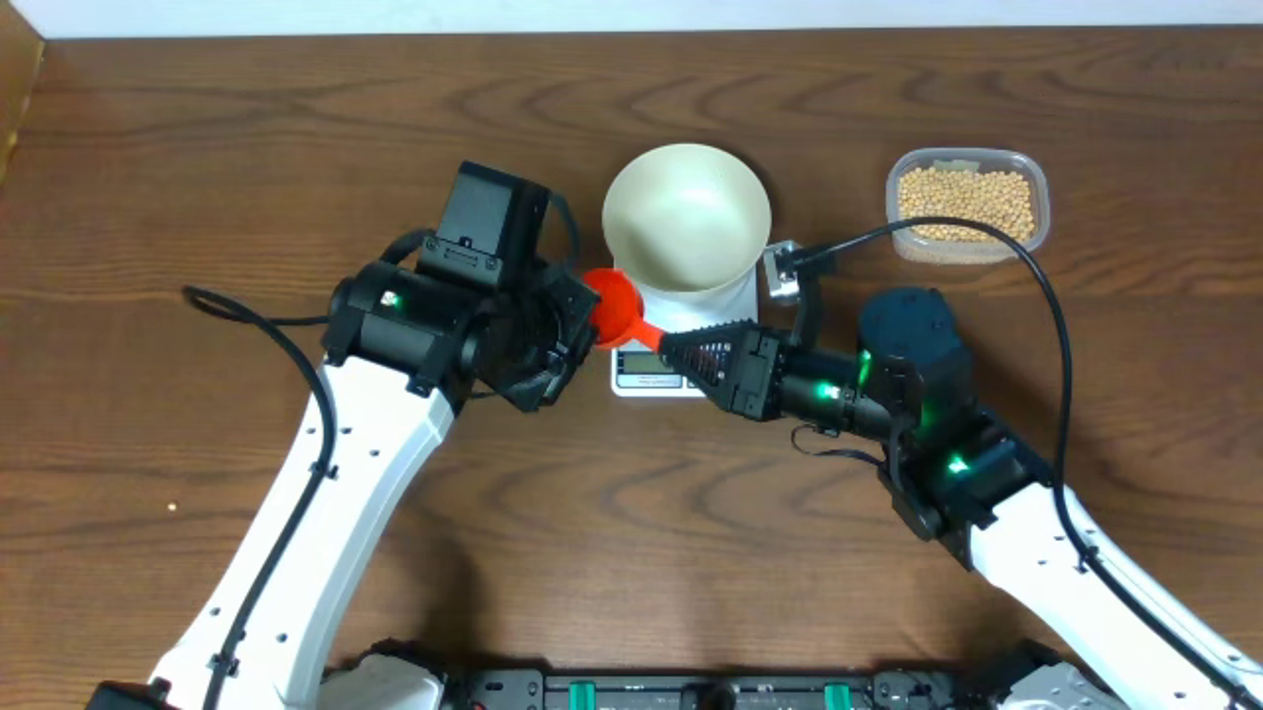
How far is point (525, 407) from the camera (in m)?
0.644
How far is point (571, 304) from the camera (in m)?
0.632
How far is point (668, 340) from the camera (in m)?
0.689
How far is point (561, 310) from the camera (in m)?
0.635
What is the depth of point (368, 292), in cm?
47.4
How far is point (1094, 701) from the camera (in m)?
0.614
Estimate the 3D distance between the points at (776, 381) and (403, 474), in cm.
27.9
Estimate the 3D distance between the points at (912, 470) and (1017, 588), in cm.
9.2
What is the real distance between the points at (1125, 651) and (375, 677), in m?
0.480
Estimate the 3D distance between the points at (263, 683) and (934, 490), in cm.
39.1
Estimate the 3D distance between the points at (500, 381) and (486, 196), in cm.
17.4
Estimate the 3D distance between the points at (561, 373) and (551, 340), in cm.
3.6
